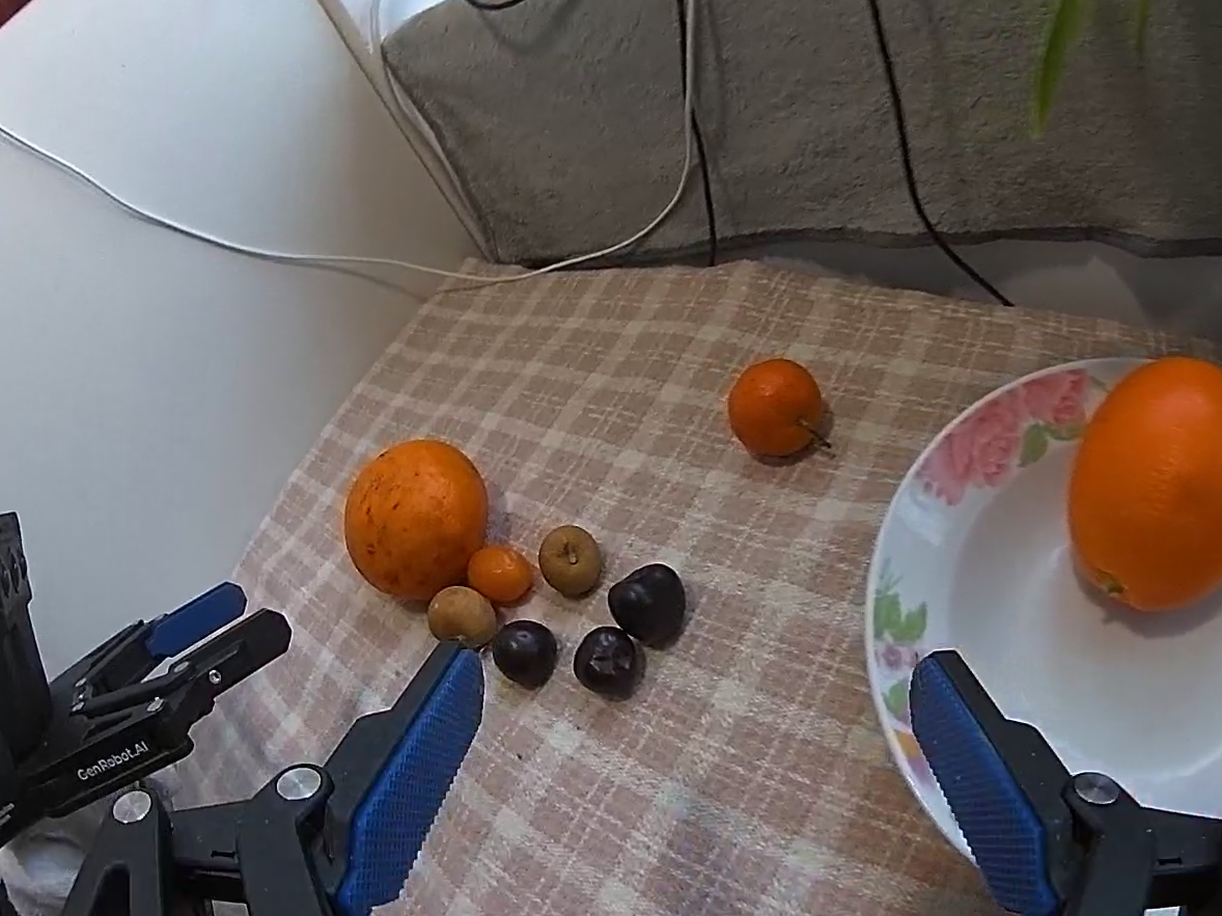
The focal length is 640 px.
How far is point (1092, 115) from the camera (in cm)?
18.4
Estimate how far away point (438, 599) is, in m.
0.245
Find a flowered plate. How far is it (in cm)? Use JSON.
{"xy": [1192, 679], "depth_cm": 14.4}
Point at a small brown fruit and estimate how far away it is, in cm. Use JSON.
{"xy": [570, 557], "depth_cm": 24.3}
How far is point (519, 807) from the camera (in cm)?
20.2
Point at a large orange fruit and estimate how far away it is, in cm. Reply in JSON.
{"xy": [1168, 488], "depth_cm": 13.1}
